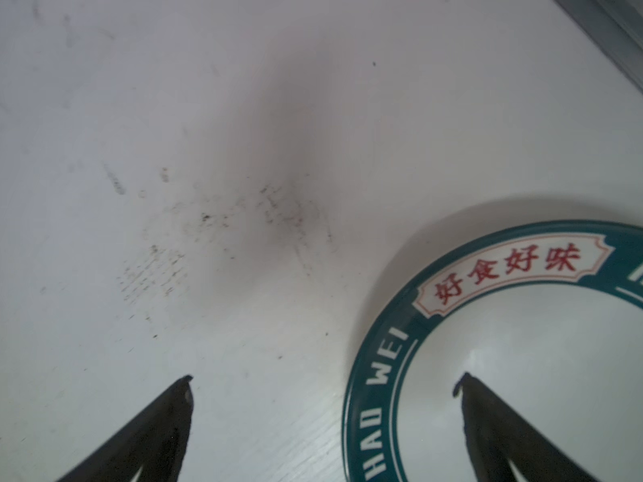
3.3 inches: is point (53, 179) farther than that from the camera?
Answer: Yes.
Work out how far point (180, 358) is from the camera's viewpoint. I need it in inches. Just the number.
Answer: 6.2
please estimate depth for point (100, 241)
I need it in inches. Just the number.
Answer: 6.5
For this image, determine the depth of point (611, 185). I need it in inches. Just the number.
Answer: 4.4
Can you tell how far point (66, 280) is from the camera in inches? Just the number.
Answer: 6.8
